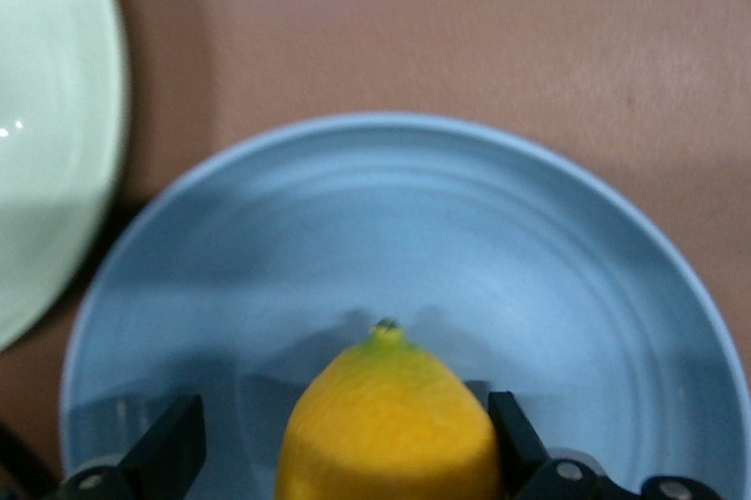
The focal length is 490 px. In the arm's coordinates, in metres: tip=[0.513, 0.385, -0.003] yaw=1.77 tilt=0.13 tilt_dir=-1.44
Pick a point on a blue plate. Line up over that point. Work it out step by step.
Blue plate: pixel (328, 226)
Going straight down, the gripper lands at: (347, 399)
Gap right in the image ~ -0.003 m
Gap up in the image ~ 0.060 m
Image right, in the arm's axes = (cos(yaw), sin(yaw)) = (cos(1.77), sin(1.77)) = (-0.198, 0.980)
Image up, in the arm's axes = (-sin(yaw), cos(yaw)) = (-0.980, -0.198)
Move = gap right * image right + gap up * image up = -0.003 * (-0.198, 0.980) + 0.060 * (-0.980, -0.198) = (-0.058, -0.015) m
New position = tip + move = (0.513, 0.385) + (-0.058, -0.015) = (0.455, 0.370) m
Distance to move = sqrt((-0.058)**2 + (-0.015)**2) = 0.060 m
Lined up before the move (within 0.02 m)? 0.060 >= 0.02, so no
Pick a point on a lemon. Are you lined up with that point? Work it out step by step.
Lemon: pixel (391, 439)
Going straight down, the gripper lands at: (347, 399)
Gap right in the image ~ 0.019 m
Gap up in the image ~ 0.015 m (measured parallel to the ground, though from here the point appears below the landing spot)
Image right, in the arm's axes = (cos(yaw), sin(yaw)) = (cos(1.77), sin(1.77)) = (-0.198, 0.980)
Image up, in the arm's axes = (-sin(yaw), cos(yaw)) = (-0.980, -0.198)
Move = gap right * image right + gap up * image up = 0.019 * (-0.198, 0.980) + 0.015 * (-0.980, -0.198) = (-0.018, 0.016) m
New position = tip + move = (0.513, 0.385) + (-0.018, 0.016) = (0.495, 0.401) m
Distance to move = sqrt((-0.018)**2 + 0.016**2) = 0.024 m
Lined up (within 0.02 m)? 0.024 >= 0.02, so no
